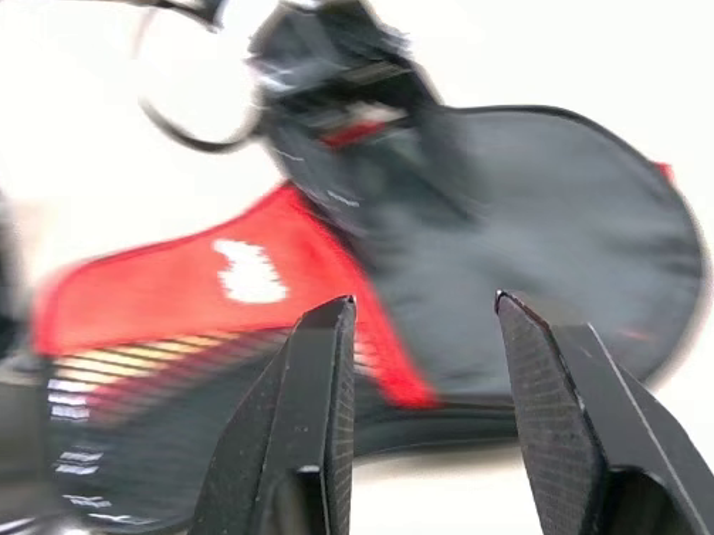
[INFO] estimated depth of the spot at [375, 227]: 25 centimetres.
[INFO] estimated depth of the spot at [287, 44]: 24 centimetres.
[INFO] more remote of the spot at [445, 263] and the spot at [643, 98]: The spot at [643, 98].
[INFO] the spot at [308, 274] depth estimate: 23 centimetres.
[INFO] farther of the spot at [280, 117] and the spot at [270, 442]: The spot at [280, 117].
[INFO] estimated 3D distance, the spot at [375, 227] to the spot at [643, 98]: 21 centimetres.
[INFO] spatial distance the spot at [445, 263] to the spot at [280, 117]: 10 centimetres.
